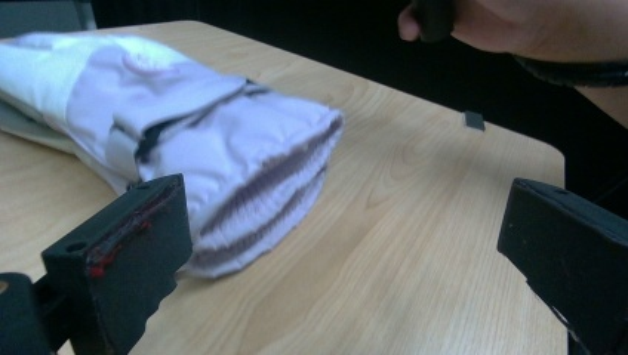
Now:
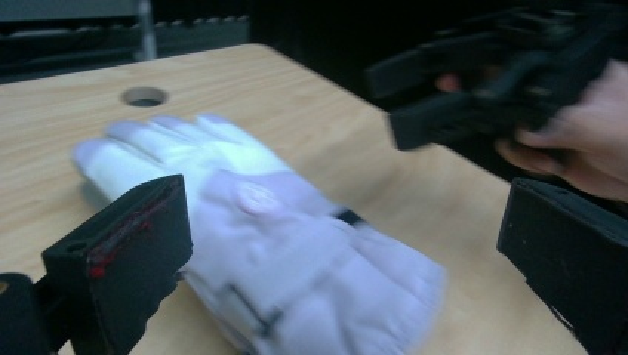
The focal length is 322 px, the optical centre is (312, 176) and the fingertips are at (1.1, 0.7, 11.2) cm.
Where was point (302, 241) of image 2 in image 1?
[193, 91]
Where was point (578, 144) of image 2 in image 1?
out of view
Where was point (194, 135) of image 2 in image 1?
[94, 37]
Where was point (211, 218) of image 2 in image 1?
[98, 81]
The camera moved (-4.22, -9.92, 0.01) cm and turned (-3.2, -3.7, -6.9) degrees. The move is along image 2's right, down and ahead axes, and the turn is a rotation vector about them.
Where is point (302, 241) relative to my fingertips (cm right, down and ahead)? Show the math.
In image 1: (193, 91)
Lens distortion: small
Without the rotation = (193, 91) rotated by (3.2, 3.7, 6.9) degrees = (226, 61)
Shift in y = 61 - 241 = -180 px
Pixels from centre = 61 - 176 = -115 px
Depth = (focal length * move down - pixels from centre * move ahead) / shift = (322 * (-9.92) - (-115) * 0.01) / (-180) = (-3194.24 - (-1.15)) / (-180) = -3193.09 / (-180) = 17.7 cm
Right of the camera = (x - centre x) * depth / focal length = (302 - 312) * 17.7 / 322 = -0.5 cm
Down from the camera = (y - centre y) * depth / focal length = (241 - 176) * 17.7 / 322 = 3.6 cm
From the fingertips = (right, down, depth) - fingertips = (-0.5, 3.6, 17.7) - (1.1, 0.7, 11.2) = (-1.6, 2.9, 6.5) cm
Between the fingers? no
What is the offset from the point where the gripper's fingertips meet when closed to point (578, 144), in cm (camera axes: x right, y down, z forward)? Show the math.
In image 1: out of view, so can't triangulate
Estimated depth ~ 18.3 cm
Right of the camera ~ 15.3 cm
Down from the camera ~ -1.9 cm
From the fingertips = (right, down, depth) - fingertips = (15.3, -1.9, 18.3) - (1.1, 0.7, 11.2) = (14.2, -2.6, 7.1) cm
Between the fingers? no
